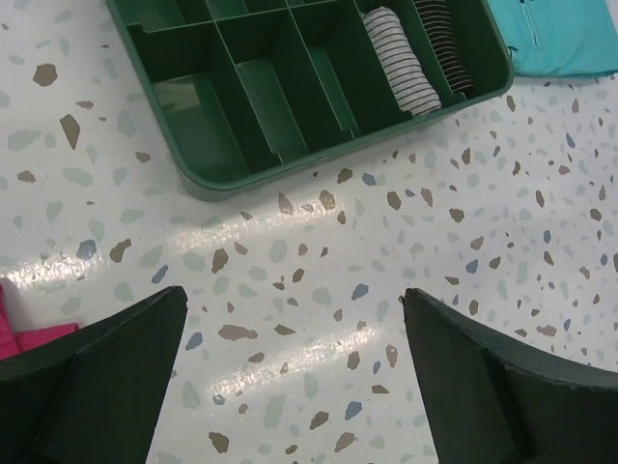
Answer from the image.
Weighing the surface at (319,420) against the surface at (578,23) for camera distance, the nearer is the surface at (319,420).
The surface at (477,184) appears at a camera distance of 0.412 m.
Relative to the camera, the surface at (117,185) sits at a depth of 0.284 m.
